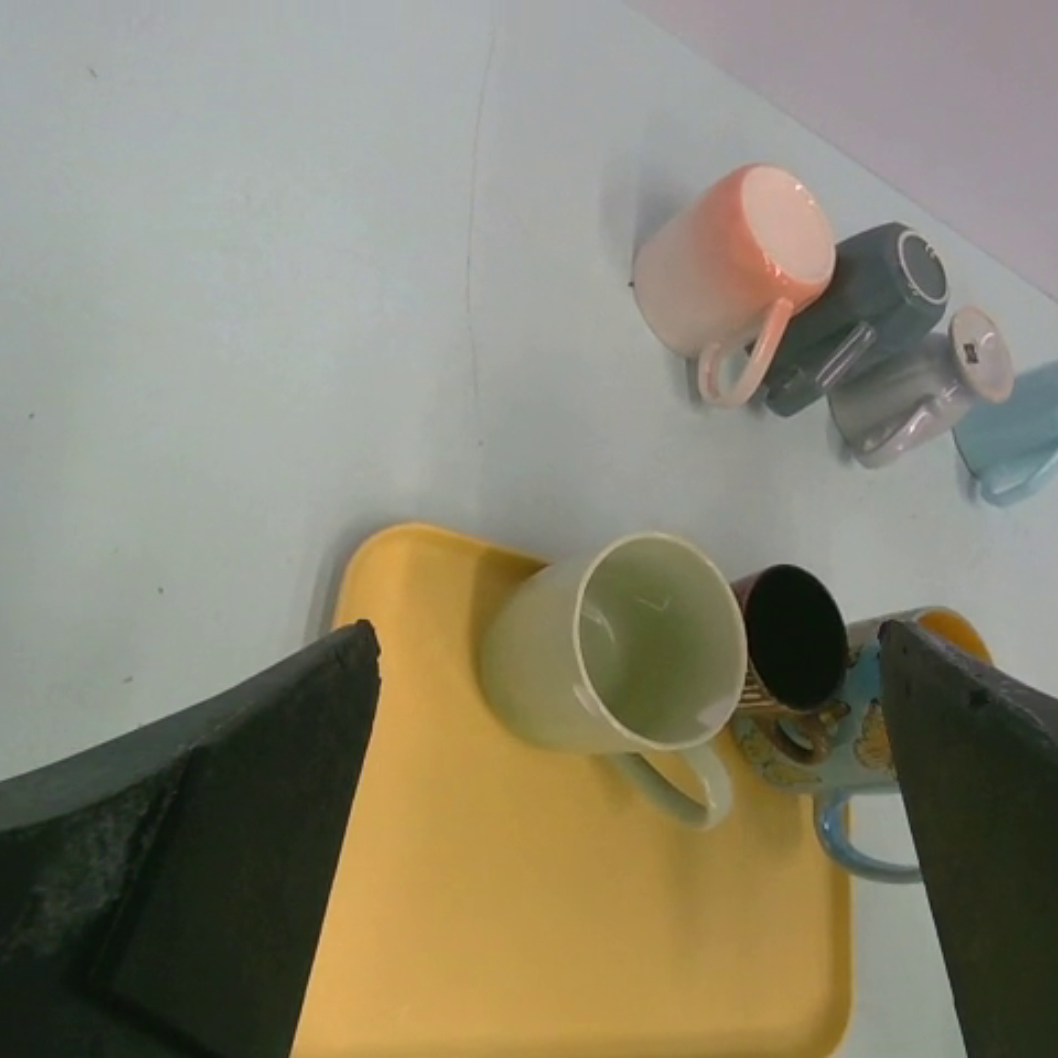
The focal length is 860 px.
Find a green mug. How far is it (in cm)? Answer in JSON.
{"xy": [616, 651], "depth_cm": 42.3}
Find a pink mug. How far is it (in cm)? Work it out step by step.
Location: (743, 258)
Endpoints: (666, 344), (825, 217)
Apparent size = sqrt((825 - 666)^2 + (344 - 217)^2) = 203 px
True size: about 11.4 cm
Depth = focal length * true size / apparent size = 860 * 11.4 / 203 = 48.3 cm
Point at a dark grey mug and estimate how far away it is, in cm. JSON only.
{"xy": [884, 298], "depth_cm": 49.1}
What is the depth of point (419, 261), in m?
0.423
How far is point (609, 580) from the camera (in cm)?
39.2
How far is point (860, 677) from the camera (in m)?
0.397
